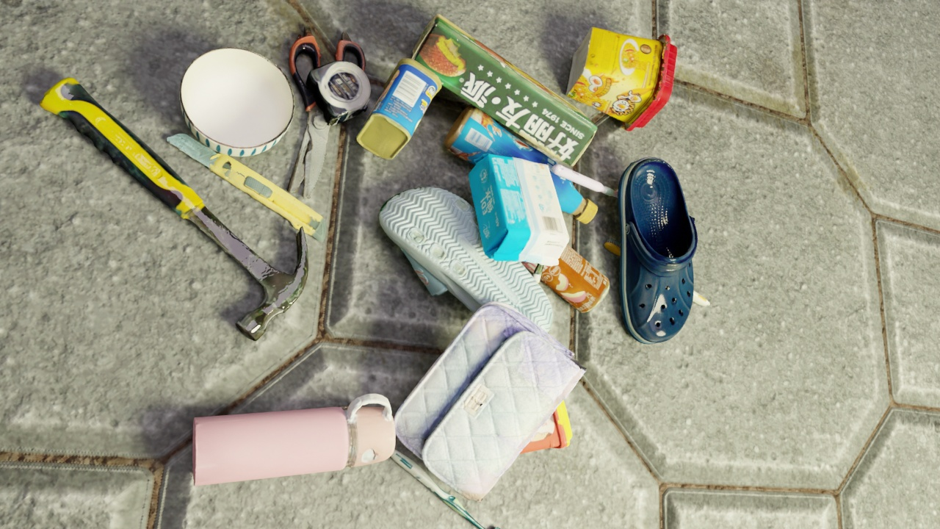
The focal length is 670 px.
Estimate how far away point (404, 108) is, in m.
0.772
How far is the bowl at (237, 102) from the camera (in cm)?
74.0
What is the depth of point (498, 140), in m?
0.844
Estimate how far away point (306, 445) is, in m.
0.653
